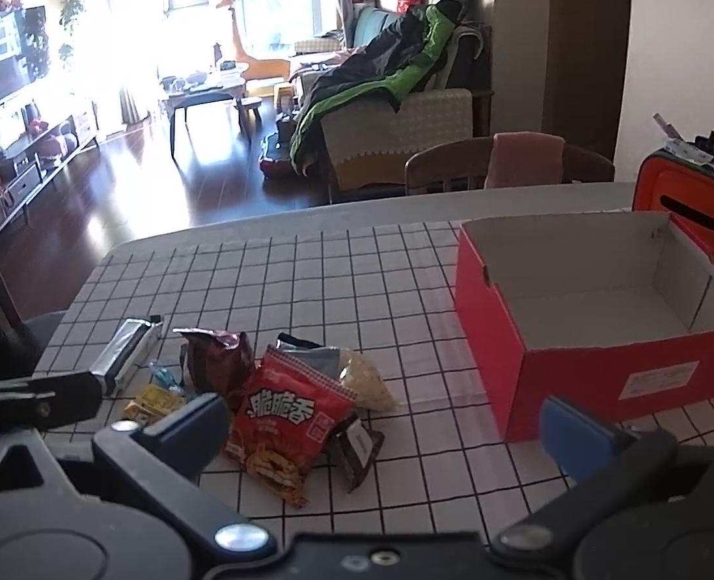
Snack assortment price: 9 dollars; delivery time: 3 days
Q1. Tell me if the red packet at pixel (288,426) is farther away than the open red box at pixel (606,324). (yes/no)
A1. no

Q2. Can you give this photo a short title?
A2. Snacks Waiting on a Checked Tablecloth

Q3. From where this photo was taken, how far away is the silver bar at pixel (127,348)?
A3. 50.1cm

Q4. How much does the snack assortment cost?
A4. The snack assortment costs 9 dollars.

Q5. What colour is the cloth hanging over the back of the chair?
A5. Pink

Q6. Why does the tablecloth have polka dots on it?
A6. It has a grid of dark lines, not polka dots.

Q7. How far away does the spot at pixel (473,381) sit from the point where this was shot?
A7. 45.8cm

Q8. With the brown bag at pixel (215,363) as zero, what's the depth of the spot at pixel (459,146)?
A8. 53.8cm

